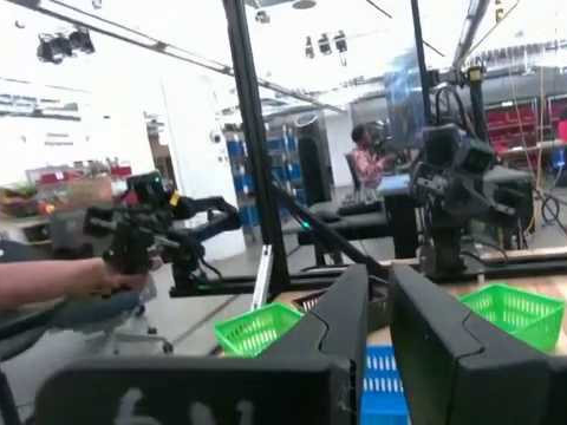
The lateral shift required before the jaws line up with the blue basket at <383, 401> is 3 centimetres right.
The TCP, moving up or down in the tool frame to center on the blue basket at <383, 401>, needs to go 27 centimetres down.
The axial distance from the jaws to the blue basket at <383, 401> is 21 centimetres.
